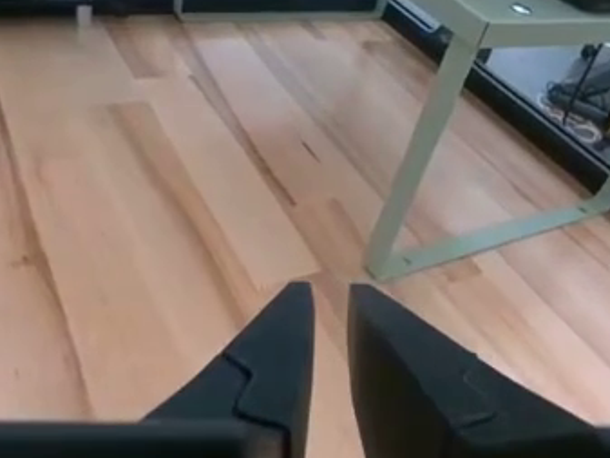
- Can you tell how far the spot at x=228, y=216 is from the camera?
Options: 21.7 centimeters | 33.7 centimeters | 14.0 centimeters
- 33.7 centimeters
- whats closer to the camera the spot at x=9, y=8 or the spot at x=149, y=348
Options: the spot at x=149, y=348 | the spot at x=9, y=8
- the spot at x=149, y=348
- How far from the camera would you say the spot at x=272, y=426 is?
Options: 2.7 centimeters | 12.3 centimeters | 1.3 centimeters | 5.7 centimeters
- 5.7 centimeters
